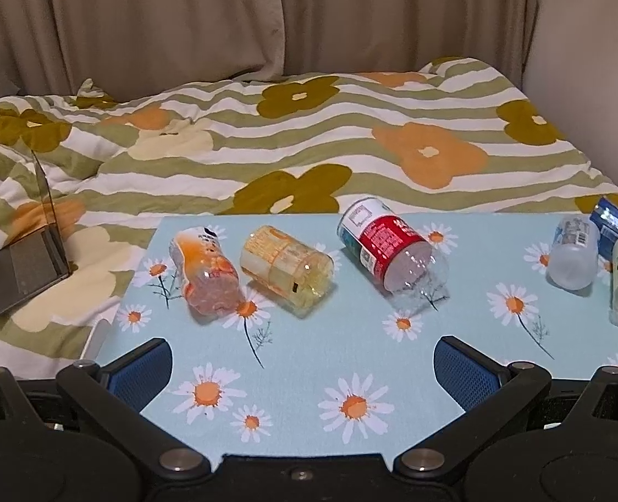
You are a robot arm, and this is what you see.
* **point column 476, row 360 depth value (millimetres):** 114
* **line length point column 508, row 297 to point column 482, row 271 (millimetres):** 45
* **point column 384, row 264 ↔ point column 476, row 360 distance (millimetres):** 279
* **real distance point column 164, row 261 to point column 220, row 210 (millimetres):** 394
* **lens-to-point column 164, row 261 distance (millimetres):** 473
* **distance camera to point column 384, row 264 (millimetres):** 391
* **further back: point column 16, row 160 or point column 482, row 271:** point column 16, row 160
